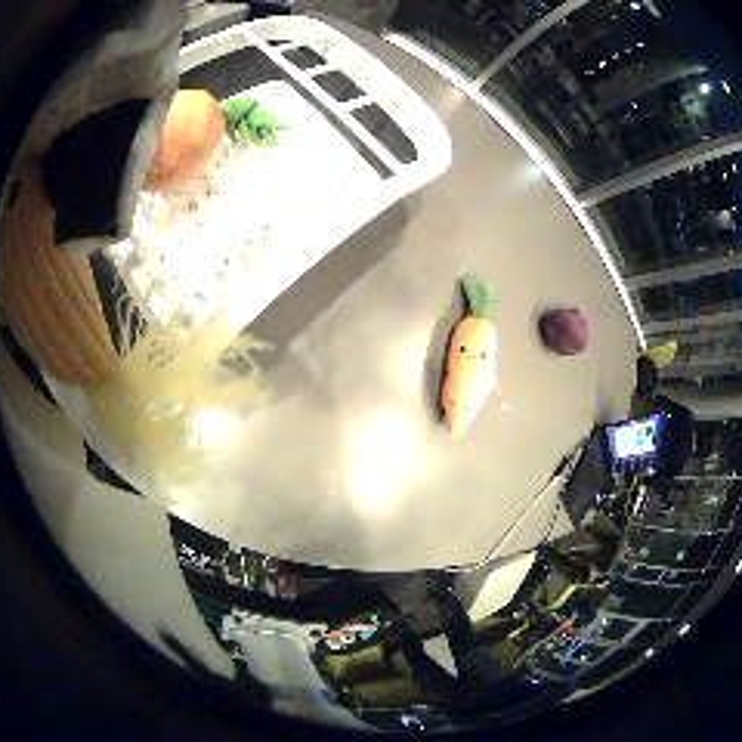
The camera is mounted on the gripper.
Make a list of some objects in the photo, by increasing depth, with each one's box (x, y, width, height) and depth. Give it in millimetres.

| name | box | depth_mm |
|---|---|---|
| orange carrot plush toy | [442, 275, 56, 161] | 275 |
| purple round vegetable | [541, 309, 50, 47] | 373 |

